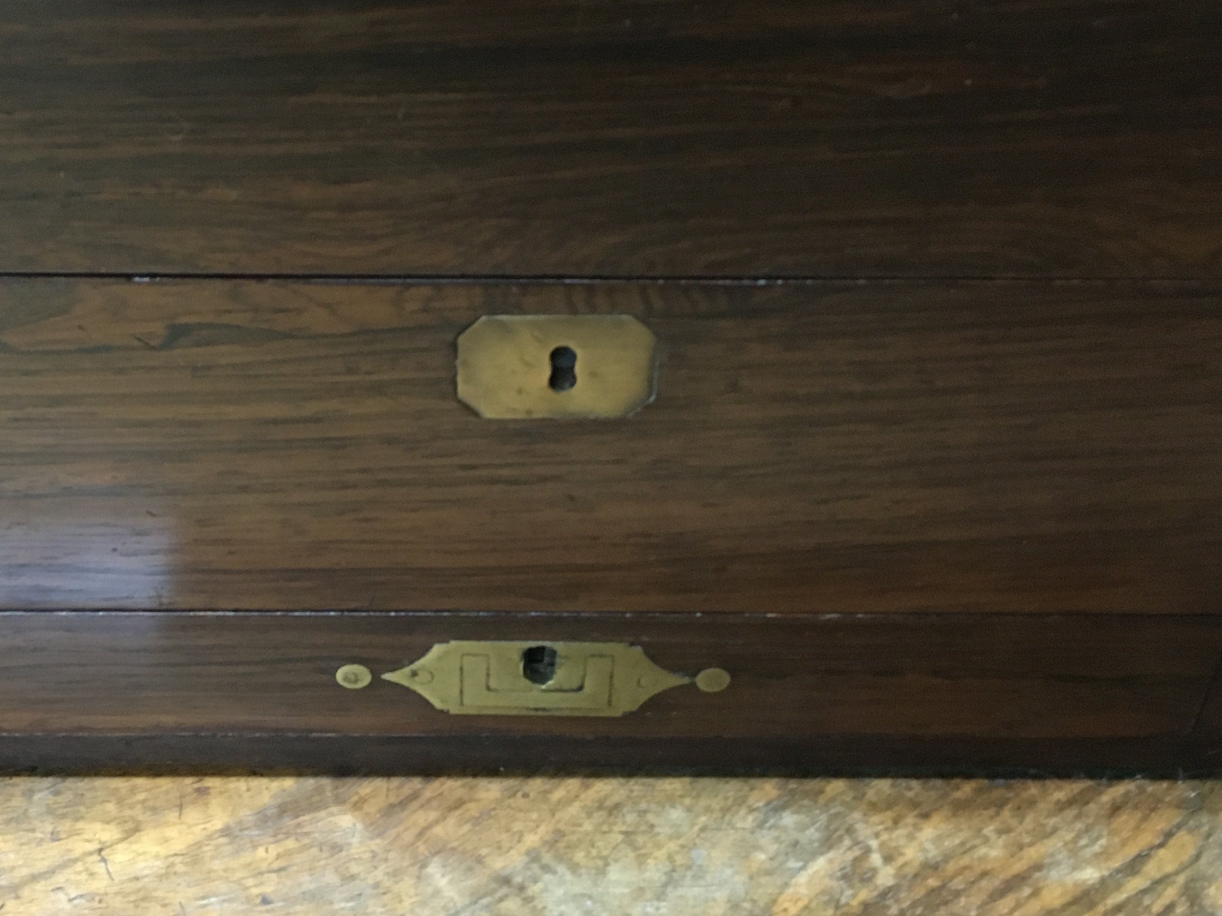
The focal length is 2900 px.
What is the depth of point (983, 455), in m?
0.49
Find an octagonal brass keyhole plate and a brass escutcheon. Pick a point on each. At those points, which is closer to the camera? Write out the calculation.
Octagonal brass keyhole plate: pixel (557, 366), depth ≈ 47.8 cm
Brass escutcheon: pixel (538, 678), depth ≈ 53.8 cm
Depths: 47.8 < 53.8
Closer: octagonal brass keyhole plate
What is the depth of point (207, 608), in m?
0.52
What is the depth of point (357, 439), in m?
0.49
